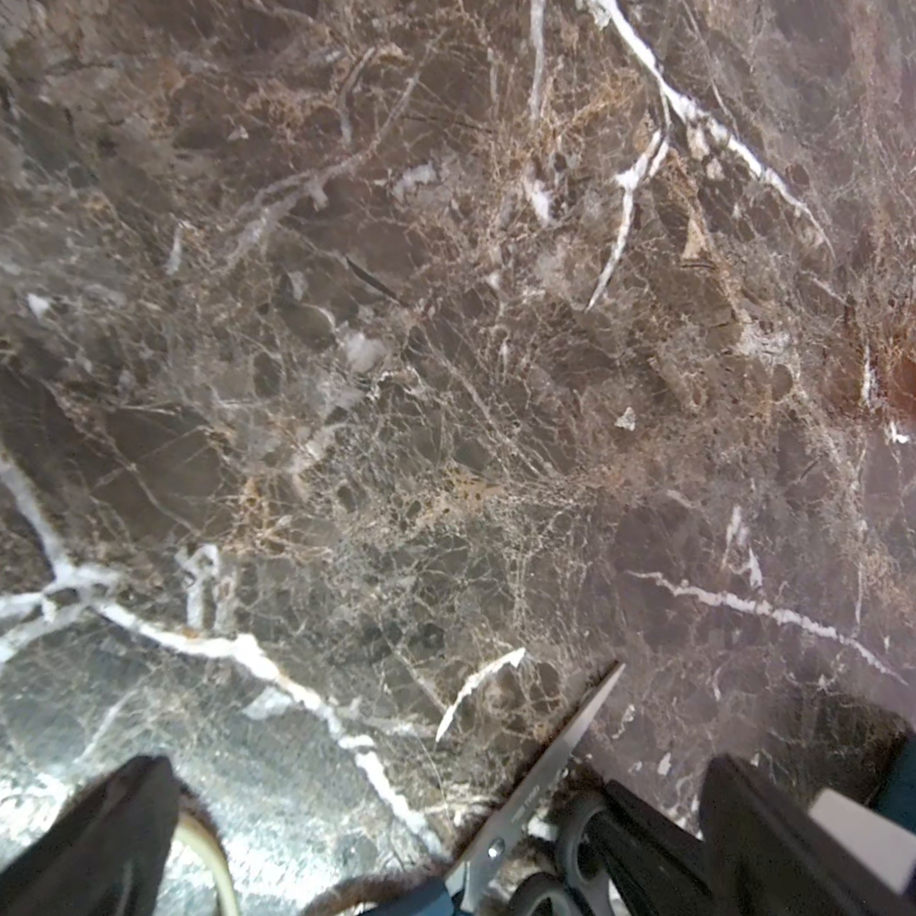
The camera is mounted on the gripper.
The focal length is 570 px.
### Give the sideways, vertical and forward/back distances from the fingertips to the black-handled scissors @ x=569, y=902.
2.0 in to the right, then 5.8 in down, then 2.4 in forward

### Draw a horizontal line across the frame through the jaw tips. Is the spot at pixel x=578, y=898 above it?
no

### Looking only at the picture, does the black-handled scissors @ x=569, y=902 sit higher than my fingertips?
no

